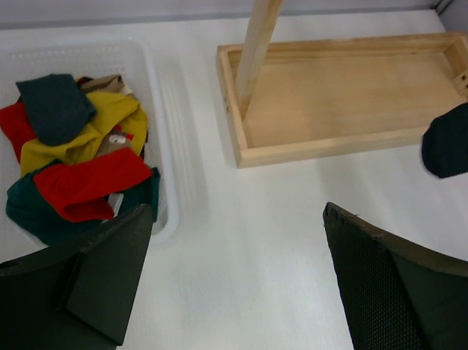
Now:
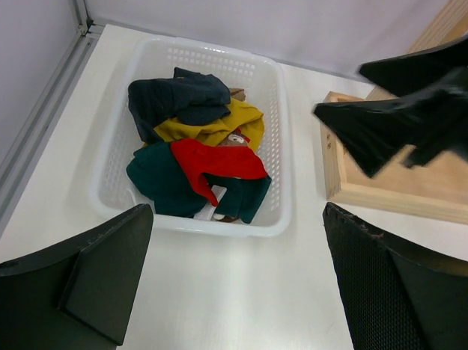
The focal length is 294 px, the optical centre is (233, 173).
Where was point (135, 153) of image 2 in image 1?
[7, 193]
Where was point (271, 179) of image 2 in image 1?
[159, 175]
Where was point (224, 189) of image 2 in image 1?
[120, 196]
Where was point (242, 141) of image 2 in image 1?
[124, 141]
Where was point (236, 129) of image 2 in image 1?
[114, 129]
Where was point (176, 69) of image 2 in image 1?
[22, 82]
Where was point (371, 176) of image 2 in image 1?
moved
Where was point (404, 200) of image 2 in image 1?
[312, 148]
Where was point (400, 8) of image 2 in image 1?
out of view
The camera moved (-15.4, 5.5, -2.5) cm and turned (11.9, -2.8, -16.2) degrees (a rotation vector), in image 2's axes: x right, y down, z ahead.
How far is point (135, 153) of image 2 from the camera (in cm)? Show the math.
Same point in image 1: (7, 193)
Lens distortion: small
Corrected for the turn = (7, 193) rotated by (-11.9, 2.8, 16.2) degrees = (21, 192)
Parallax in x = 21 − 135 = -114 px
Pixels from centre = 21 − 233 = -212 px
Depth = (focal length × move right − pixels from centre × move ahead) / parallax = (294 × (-15.4) − (-212) × (-2.5)) / (-114) = (-4527.6 − 530) / (-114) = -5057.6 / (-114) = 44.4 cm
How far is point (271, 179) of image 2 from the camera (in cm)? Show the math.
Same point in image 1: (159, 175)
Lens distortion: small
Corrected for the turn = (159, 175) rotated by (-11.9, 2.8, 16.2) degrees = (167, 217)
Parallax in x = 167 − 271 = -104 px
Pixels from centre = 167 − 233 = -66 px
Depth = (focal length × move right − pixels from centre × move ahead) / parallax = (294 × (-15.4) − (-66) × (-2.5)) / (-104) = (-4527.6 − 165) / (-104) = -4692.6 / (-104) = 45.1 cm
